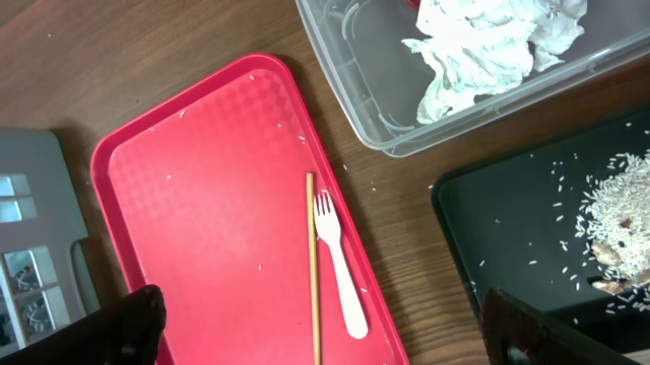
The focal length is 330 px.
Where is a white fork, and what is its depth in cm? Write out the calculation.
Position in the image: (328, 227)
Edge pixels: (318, 195), (360, 338)
Size in the image = sqrt((360 - 318)^2 + (338 - 195)^2) = 149 px
Physical size ≈ 15.9 cm
Depth = focal length * physical size / size in the image = 330 * 15.9 / 149 = 35.2 cm
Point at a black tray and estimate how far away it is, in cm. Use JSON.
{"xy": [495, 197], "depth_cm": 32.0}
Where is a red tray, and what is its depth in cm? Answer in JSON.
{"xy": [201, 166], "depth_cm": 40.0}
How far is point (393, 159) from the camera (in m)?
0.35
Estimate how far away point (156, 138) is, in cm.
41.5
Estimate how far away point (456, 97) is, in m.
0.29
